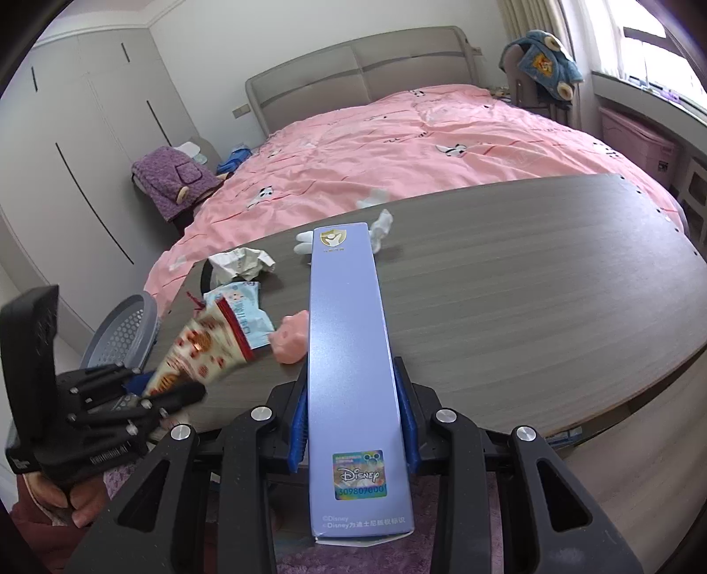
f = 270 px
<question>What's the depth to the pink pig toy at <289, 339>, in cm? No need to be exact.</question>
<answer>20</answer>
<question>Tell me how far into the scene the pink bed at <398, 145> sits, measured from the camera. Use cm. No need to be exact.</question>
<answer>67</answer>
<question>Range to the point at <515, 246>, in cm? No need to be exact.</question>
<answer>23</answer>
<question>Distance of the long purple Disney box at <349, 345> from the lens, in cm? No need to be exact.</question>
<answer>10</answer>
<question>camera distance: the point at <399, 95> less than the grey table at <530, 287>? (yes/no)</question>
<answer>no</answer>
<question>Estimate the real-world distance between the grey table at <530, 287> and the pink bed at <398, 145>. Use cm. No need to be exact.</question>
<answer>63</answer>
